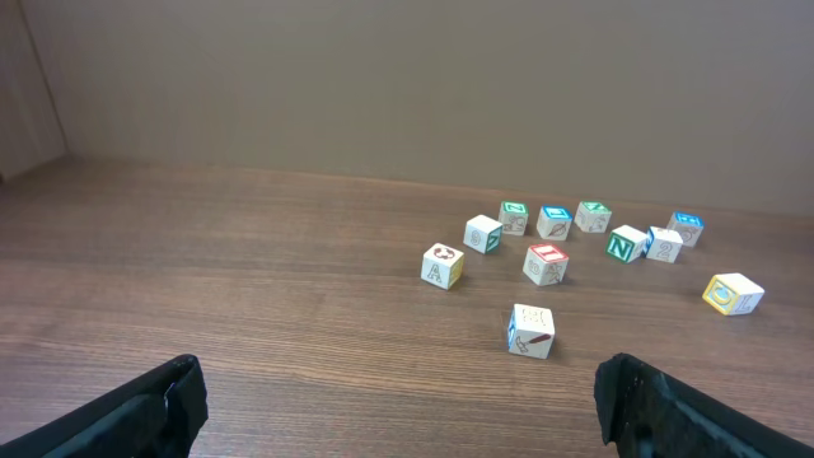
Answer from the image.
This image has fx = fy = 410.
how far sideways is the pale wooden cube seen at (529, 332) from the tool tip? The side-to-side move that centers the gripper on the pale wooden cube seen at (529, 332) is 95 mm to the right.
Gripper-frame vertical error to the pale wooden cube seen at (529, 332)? The TCP, moving up or down in the end effector's frame to center on the pale wooden cube seen at (529, 332), needs to go 143 mm down.
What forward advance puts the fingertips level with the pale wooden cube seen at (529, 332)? The forward offset of the pale wooden cube seen at (529, 332) from the gripper's fingertips along the gripper's axis is 185 mm.
